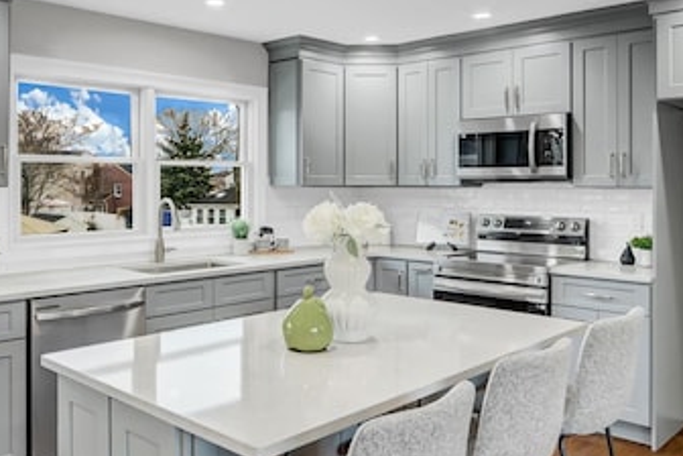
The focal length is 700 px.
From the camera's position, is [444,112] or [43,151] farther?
[444,112]

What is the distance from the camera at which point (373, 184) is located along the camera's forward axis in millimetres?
5258

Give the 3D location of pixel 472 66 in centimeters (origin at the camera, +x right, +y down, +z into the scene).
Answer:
(89, -112, 484)

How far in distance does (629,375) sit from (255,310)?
7.87 feet

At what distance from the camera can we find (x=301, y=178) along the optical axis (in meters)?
5.03

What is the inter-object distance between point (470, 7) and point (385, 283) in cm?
199

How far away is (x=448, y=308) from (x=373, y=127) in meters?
2.48

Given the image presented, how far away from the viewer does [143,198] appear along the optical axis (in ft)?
14.6

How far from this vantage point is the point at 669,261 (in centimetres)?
407

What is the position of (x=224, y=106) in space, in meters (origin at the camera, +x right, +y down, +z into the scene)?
(-0.85, -0.88, 5.01)

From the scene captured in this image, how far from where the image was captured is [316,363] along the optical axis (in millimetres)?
2154

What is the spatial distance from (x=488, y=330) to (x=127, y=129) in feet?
9.13

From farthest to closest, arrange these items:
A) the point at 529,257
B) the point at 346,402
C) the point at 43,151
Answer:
1. the point at 529,257
2. the point at 43,151
3. the point at 346,402

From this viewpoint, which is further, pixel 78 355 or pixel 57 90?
pixel 57 90

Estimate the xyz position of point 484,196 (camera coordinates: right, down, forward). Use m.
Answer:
(1.03, -0.24, 5.19)

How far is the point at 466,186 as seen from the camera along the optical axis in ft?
16.8

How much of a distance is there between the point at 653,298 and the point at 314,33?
2676 mm

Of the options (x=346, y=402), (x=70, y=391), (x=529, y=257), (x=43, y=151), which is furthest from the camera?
(x=529, y=257)

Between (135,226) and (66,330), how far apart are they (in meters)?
1.21

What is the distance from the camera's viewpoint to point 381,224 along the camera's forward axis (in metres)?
2.47

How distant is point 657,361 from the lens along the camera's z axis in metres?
3.92

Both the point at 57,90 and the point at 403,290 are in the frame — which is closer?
the point at 57,90

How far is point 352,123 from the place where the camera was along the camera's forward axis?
207 inches
